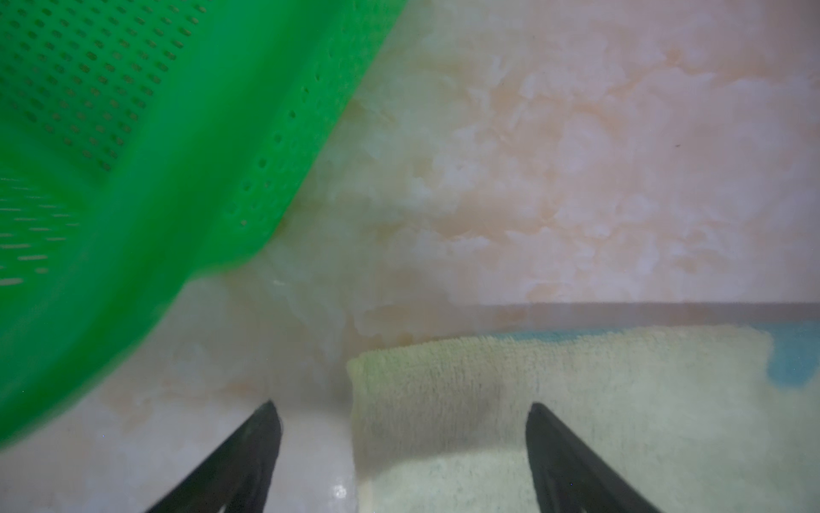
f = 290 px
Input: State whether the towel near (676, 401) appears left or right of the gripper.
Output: right
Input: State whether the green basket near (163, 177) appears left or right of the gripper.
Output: left
